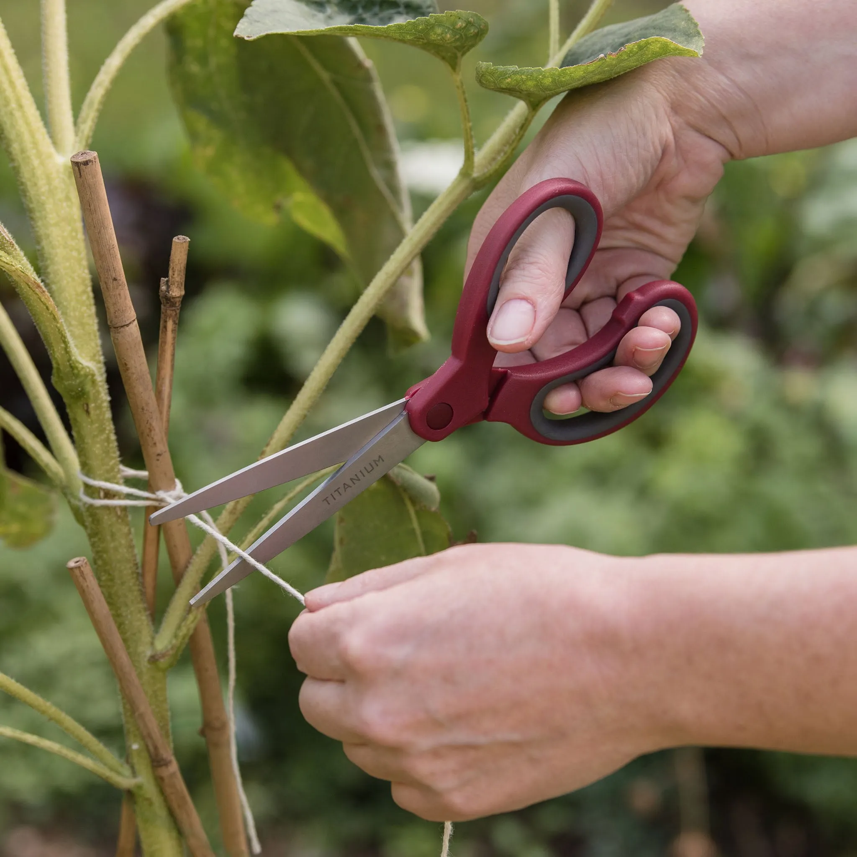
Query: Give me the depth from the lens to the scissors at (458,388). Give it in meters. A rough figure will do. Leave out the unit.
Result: 0.51
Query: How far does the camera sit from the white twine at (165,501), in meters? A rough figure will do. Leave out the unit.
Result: 0.49
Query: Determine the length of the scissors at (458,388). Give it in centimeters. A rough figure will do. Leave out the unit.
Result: 21
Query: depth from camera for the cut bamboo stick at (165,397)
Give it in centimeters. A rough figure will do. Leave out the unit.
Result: 50
